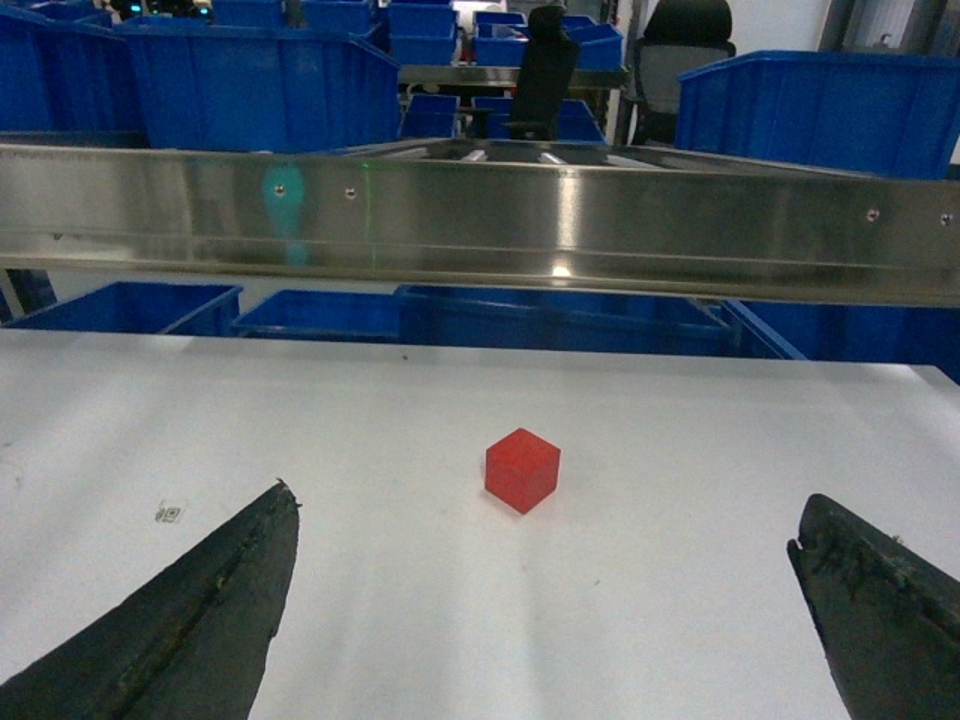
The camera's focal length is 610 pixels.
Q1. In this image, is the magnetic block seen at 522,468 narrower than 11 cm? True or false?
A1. True.

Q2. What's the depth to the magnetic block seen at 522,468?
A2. ~38.1 cm.

